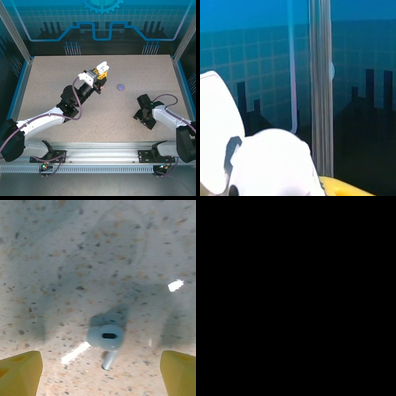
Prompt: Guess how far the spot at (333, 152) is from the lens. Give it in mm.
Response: 886mm

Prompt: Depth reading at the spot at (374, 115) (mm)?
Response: 789mm

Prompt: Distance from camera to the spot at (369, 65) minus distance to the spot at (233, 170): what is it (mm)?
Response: 706mm

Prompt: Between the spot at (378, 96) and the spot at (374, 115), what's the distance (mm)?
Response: 48mm

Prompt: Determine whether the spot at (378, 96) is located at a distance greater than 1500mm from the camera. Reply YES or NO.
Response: NO

